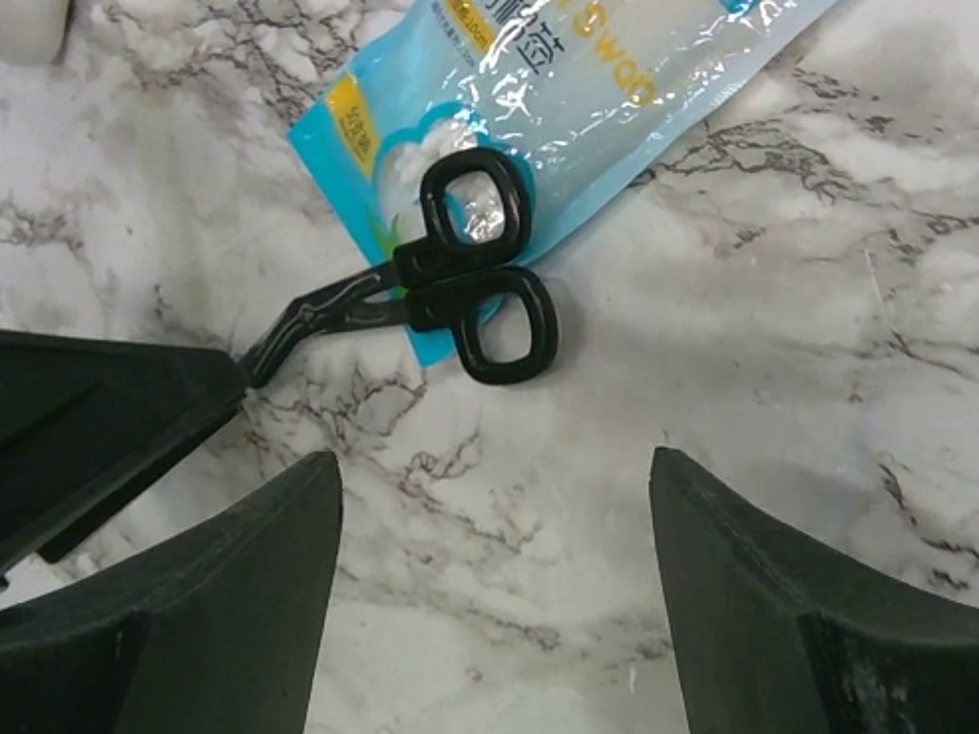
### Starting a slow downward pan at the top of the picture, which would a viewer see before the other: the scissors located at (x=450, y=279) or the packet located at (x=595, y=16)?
the packet

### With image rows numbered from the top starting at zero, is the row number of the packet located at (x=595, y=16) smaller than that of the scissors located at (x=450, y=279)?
yes

